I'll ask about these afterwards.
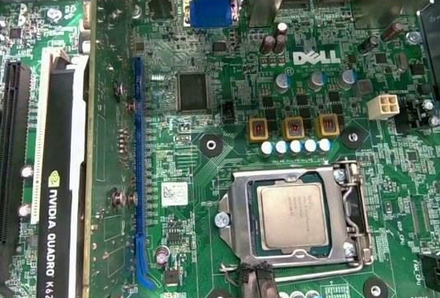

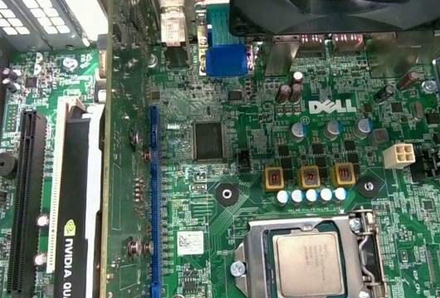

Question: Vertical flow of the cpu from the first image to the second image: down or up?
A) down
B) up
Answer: A

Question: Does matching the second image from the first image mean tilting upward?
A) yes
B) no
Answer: A

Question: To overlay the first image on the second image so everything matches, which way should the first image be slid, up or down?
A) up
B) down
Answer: B

